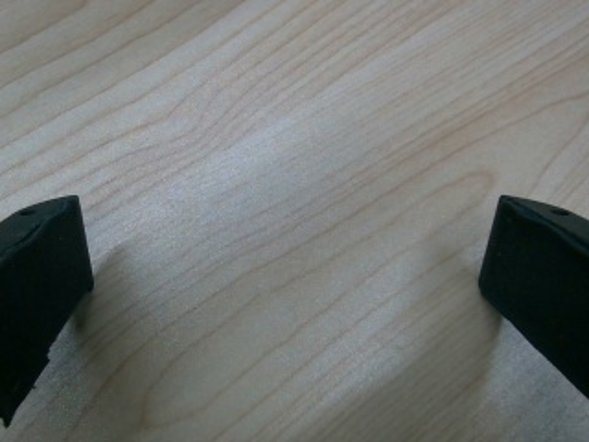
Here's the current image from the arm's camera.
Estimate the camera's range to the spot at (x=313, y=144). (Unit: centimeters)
11.3cm
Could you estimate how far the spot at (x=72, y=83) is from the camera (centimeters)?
11.3cm
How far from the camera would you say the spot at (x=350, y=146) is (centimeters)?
11.4cm
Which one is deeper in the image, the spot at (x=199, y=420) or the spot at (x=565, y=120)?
the spot at (x=565, y=120)
